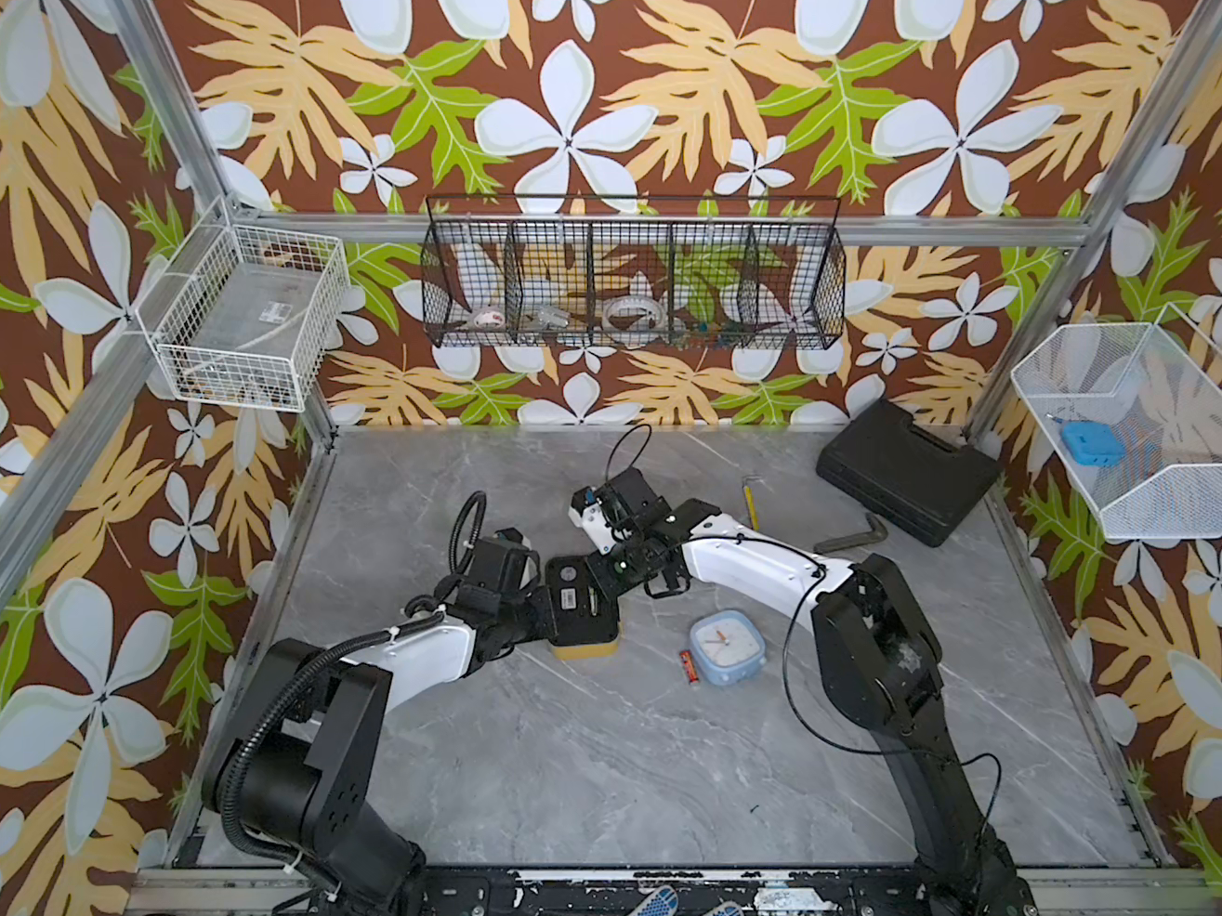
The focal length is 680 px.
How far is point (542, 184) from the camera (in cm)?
91.1
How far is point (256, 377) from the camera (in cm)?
79.0
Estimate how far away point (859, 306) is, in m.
1.069
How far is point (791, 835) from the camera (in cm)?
81.2
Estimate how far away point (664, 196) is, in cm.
92.5
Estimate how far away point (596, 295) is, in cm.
101.3
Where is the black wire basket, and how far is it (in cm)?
(599, 268), 98.4 cm
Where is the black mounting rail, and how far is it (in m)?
(802, 908), 0.769 m
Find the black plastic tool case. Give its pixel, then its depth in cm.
(928, 482), 110.4 cm
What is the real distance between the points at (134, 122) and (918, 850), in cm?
115.1
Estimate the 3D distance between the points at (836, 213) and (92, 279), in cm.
88.1
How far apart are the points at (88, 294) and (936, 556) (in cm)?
114.9
